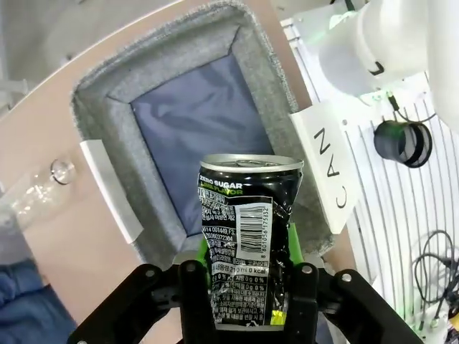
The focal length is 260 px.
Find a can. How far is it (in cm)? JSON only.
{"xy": [247, 191], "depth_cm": 11.3}
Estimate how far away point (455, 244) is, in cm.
50.8
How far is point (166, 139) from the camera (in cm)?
31.5
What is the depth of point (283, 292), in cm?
12.0
